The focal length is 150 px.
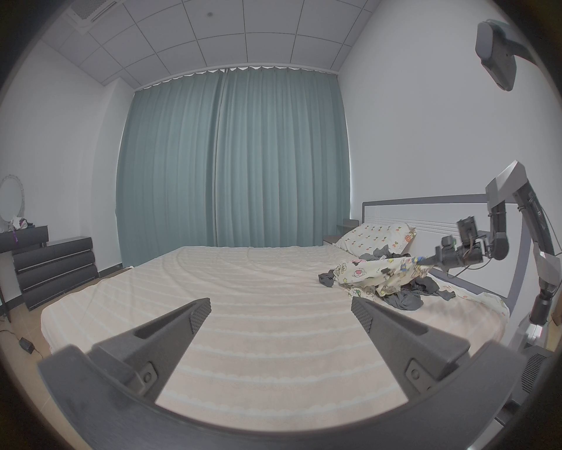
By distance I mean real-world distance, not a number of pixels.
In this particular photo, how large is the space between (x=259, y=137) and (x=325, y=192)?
1.059 m

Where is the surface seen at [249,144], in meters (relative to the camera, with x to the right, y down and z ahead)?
(-0.366, -0.957, 1.677)

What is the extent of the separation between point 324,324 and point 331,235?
63.98 inches

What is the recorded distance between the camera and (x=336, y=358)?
0.941 feet

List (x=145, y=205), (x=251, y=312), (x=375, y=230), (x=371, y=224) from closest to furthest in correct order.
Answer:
1. (x=251, y=312)
2. (x=375, y=230)
3. (x=371, y=224)
4. (x=145, y=205)

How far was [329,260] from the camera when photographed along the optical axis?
3.380 feet

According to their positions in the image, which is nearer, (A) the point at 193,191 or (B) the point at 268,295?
(B) the point at 268,295

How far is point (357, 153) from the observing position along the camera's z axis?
158.9cm

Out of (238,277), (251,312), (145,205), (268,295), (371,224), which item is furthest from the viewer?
(145,205)

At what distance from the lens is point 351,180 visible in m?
1.787

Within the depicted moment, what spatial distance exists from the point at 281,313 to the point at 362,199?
153.4cm

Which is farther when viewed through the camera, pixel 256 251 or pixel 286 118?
pixel 286 118

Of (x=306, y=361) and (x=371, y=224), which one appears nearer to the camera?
(x=306, y=361)

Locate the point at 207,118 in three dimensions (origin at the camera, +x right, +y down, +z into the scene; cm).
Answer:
(-93.1, -135.9, 158.5)

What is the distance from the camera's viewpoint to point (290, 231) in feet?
5.945

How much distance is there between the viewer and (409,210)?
883 mm

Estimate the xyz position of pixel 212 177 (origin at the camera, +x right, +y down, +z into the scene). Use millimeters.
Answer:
(-786, -555, 1656)

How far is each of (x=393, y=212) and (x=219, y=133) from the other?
2.027 m

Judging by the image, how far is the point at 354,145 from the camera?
5.281 ft

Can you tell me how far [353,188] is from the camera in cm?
175.0

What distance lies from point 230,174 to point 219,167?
0.166m

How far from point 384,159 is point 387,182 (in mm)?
223

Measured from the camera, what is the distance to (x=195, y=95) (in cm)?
153.4
